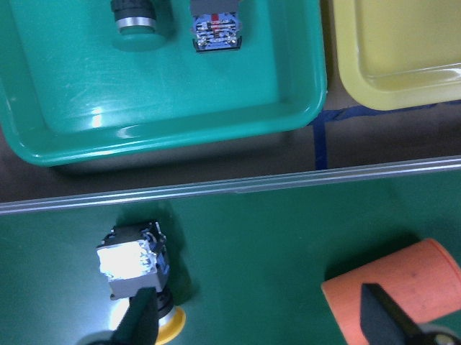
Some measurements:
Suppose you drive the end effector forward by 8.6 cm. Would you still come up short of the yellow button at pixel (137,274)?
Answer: Nope
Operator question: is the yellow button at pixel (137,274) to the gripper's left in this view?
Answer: Yep
